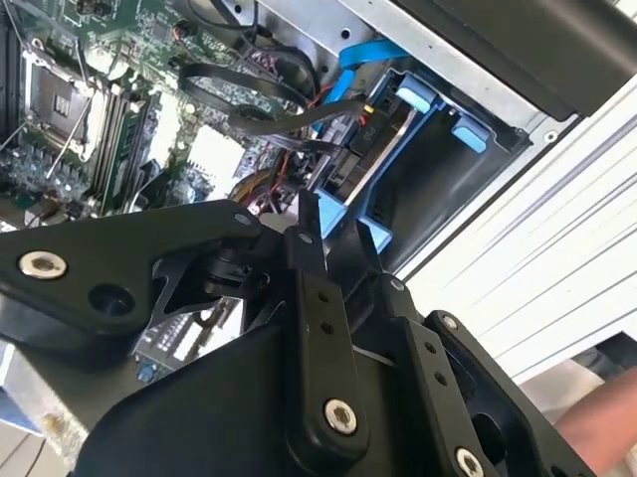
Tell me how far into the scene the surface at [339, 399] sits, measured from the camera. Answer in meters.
~0.068 meters.
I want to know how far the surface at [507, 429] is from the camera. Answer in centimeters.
~9.0 centimeters.
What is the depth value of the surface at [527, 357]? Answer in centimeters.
~45.7 centimeters.
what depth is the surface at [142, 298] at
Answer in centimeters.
~7.2 centimeters.
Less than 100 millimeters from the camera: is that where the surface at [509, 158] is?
No.
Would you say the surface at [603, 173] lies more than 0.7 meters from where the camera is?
No.
